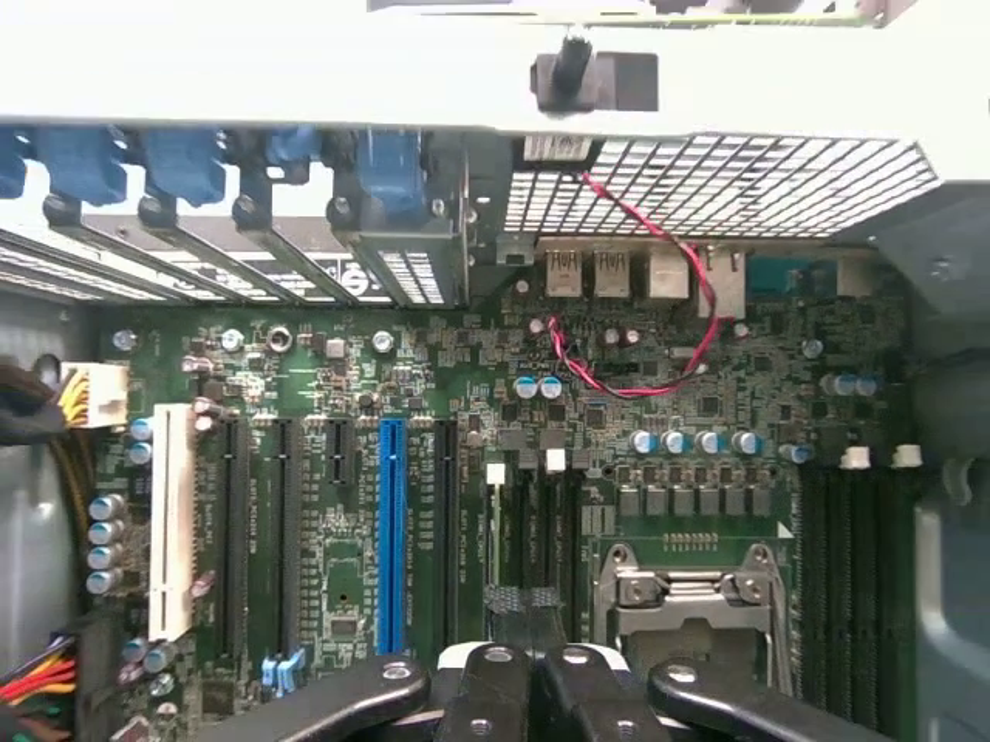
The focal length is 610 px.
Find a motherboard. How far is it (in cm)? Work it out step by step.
Location: (410, 486)
Endpoints: (102, 508), (902, 494)
Size in pixels = sqrt((902 - 102)^2 + (508 - 494)^2) = 800 px
Physical size: about 30.9 cm
Depth = focal length * physical size / size in pixels = 610 * 30.9 / 800 = 23.6 cm
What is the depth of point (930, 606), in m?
0.237
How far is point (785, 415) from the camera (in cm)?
24.2
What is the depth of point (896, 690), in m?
0.238
